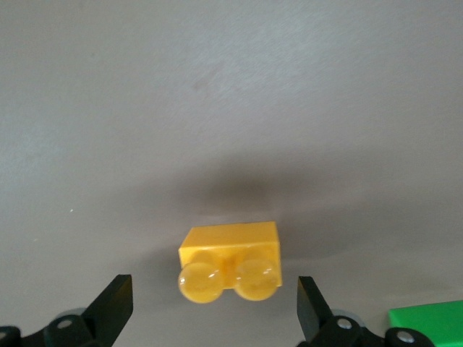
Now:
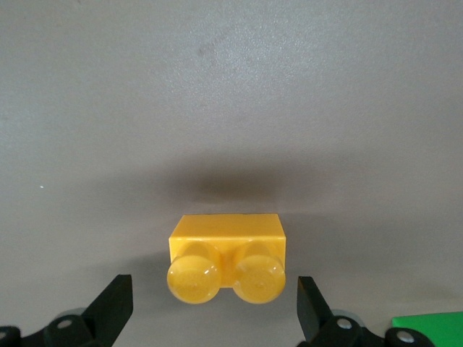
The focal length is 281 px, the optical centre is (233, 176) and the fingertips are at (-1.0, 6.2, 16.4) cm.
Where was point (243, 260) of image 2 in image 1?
[242, 264]
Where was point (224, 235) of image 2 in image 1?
[226, 243]
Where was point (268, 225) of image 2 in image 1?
[265, 232]
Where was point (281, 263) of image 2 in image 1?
[275, 265]
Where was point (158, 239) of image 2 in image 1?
[171, 248]
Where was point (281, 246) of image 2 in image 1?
[276, 250]
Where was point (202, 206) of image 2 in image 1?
[207, 218]
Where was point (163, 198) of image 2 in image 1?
[172, 212]
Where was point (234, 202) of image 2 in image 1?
[235, 213]
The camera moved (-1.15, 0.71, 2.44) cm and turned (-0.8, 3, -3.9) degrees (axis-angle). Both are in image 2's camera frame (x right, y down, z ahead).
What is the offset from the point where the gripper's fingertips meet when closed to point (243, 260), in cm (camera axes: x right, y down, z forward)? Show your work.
Match in image 1: (242, 264)
Lens distortion: small
Corrected for the turn = (242, 264) rotated by (0.8, -3, 3.9) degrees = (221, 260)
Shift in x = 221 - 243 = -22 px
Pixels from centre = 221 - 233 = -12 px
Depth = (focal length × move right - pixels from centre × move ahead) / shift = (281 × (-1.15) - (-12) × 2.44) / (-22) = (-323.15 - (-29.28)) / (-22) = -293.87 / (-22) = 13.4 cm
Right of the camera = (x - centre x) × depth / focal length = (243 - 233) × 13.4 / 281 = 0.5 cm
Down from the camera = (y - centre y) × depth / focal length = (260 - 176) × 13.4 / 281 = 4.0 cm
From the fingertips = (right, down, depth) - fingertips = (0.5, 4.0, 13.4) - (-1.0, 6.2, 16.4) = (1.5, -2.2, -3.0) cm
Would the fingertips close on that exact spot? no
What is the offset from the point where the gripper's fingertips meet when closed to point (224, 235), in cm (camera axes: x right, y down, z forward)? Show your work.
Match in image 1: (226, 243)
Lens distortion: small
Corrected for the turn = (226, 243) rotated by (0.8, -3, 3.9) degrees = (207, 238)
Shift in x = 207 - 224 = -17 px
Pixels from centre = 207 - 233 = -26 px
Depth = (focal length × move right - pixels from centre × move ahead) / shift = (281 × (-1.15) - (-26) × 2.44) / (-17) = (-323.15 - (-63.44)) / (-17) = -259.71 / (-17) = 15.3 cm
Right of the camera = (x - centre x) × depth / focal length = (224 - 233) × 15.3 / 281 = -0.5 cm
Down from the camera = (y - centre y) × depth / focal length = (235 - 176) × 15.3 / 281 = 3.2 cm
From the fingertips = (right, down, depth) - fingertips = (-0.5, 3.2, 15.3) - (-1.0, 6.2, 16.4) = (0.5, -3.0, -1.1) cm
Would the fingertips close on that exact spot? no
